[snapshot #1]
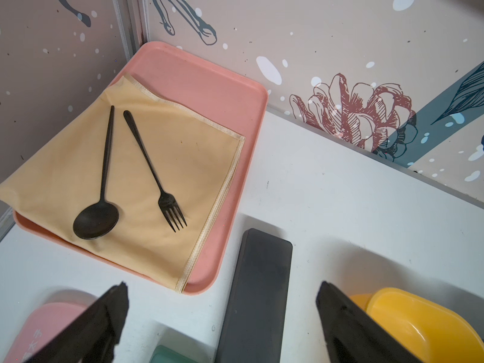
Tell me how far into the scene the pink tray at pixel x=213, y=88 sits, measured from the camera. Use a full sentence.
The pink tray at pixel x=213, y=88 has a depth from the camera of 39.9 cm.
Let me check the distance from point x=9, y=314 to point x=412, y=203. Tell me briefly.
The straight-line distance between point x=9, y=314 and point x=412, y=203 is 62.4 cm.
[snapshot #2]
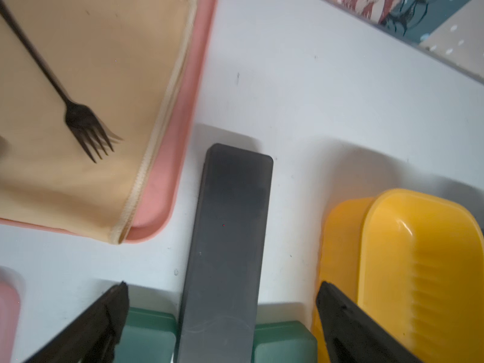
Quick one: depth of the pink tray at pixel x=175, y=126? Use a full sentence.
The camera sees the pink tray at pixel x=175, y=126 at a depth of 20.4 cm.
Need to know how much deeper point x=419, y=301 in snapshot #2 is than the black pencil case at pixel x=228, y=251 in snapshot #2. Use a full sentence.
Along the depth axis, point x=419, y=301 in snapshot #2 lies beyond the black pencil case at pixel x=228, y=251 in snapshot #2 by 7.1 cm.
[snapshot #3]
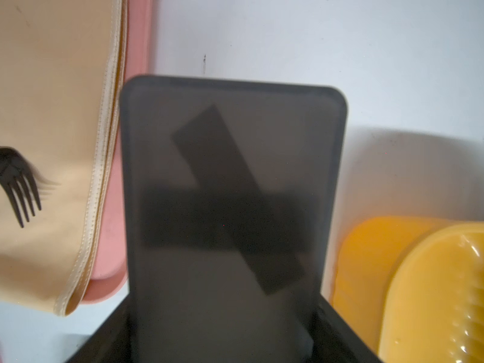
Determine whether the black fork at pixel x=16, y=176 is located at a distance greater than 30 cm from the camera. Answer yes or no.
no
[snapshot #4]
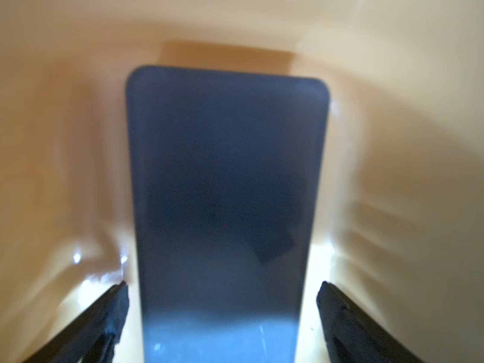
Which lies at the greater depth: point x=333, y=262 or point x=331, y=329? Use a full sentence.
Of point x=333, y=262 and point x=331, y=329, the more remote from the camera is point x=333, y=262.
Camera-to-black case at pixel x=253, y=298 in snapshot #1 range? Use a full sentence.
The depth of the black case at pixel x=253, y=298 in snapshot #1 is 25.7 cm.
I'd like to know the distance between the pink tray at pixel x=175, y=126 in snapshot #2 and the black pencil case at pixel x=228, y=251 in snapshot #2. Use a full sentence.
Between the pink tray at pixel x=175, y=126 in snapshot #2 and the black pencil case at pixel x=228, y=251 in snapshot #2, the distance is 12.9 cm.
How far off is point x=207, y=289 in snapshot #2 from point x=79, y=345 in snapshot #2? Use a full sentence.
Taking depth into account, point x=79, y=345 in snapshot #2 and point x=207, y=289 in snapshot #2 are 13.4 cm apart.
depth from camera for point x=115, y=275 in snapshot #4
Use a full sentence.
The estimated depth of point x=115, y=275 in snapshot #4 from the camera is 9.8 cm.
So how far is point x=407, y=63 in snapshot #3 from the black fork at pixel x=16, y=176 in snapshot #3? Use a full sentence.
The segment joining point x=407, y=63 in snapshot #3 and the black fork at pixel x=16, y=176 in snapshot #3 has a length of 33.1 cm.
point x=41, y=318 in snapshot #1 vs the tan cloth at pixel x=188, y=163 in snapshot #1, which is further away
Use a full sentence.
Looking at point x=41, y=318 in snapshot #1 and the tan cloth at pixel x=188, y=163 in snapshot #1, the one further back is the tan cloth at pixel x=188, y=163 in snapshot #1.
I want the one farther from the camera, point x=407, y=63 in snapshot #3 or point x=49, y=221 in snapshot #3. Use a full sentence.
Of the pair point x=407, y=63 in snapshot #3 and point x=49, y=221 in snapshot #3, the one farther out is point x=407, y=63 in snapshot #3.
